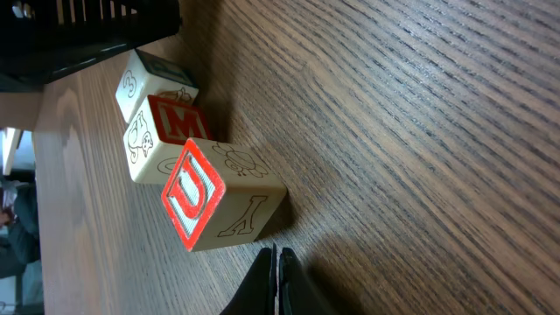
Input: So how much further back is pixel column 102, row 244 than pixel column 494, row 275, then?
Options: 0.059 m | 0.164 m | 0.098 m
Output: 0.164 m
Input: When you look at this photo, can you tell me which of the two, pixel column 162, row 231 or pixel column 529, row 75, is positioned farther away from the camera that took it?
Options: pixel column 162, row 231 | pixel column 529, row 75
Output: pixel column 162, row 231
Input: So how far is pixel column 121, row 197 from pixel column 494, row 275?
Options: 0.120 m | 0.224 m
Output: 0.224 m
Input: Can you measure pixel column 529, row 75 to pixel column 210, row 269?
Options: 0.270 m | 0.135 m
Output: 0.135 m
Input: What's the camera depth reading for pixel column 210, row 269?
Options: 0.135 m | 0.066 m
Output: 0.135 m
